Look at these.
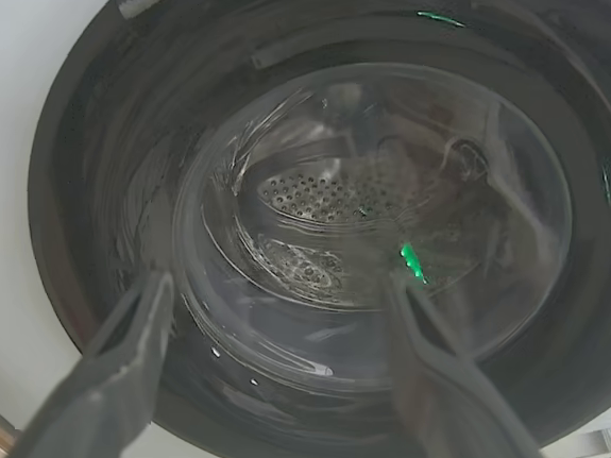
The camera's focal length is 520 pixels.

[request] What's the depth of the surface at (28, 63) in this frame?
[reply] That's 35.5 centimeters.
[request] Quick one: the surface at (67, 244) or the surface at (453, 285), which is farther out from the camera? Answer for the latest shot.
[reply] That would be the surface at (453, 285).
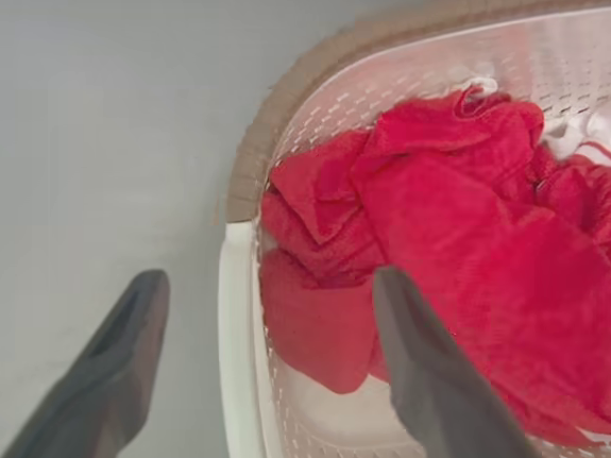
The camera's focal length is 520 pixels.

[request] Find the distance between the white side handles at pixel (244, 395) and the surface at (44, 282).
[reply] About 19.7 centimeters, straight-line.
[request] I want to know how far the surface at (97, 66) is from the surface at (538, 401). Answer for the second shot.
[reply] Roughly 31.4 centimeters in a straight line.
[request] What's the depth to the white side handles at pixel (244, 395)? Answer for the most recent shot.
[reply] About 16.6 centimeters.
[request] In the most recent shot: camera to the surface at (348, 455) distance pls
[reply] Around 30.3 centimeters.
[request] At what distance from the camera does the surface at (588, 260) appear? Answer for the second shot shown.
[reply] I'd estimate 27.9 centimeters.
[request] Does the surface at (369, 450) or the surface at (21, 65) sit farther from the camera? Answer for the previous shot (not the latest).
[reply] The surface at (369, 450) is further.
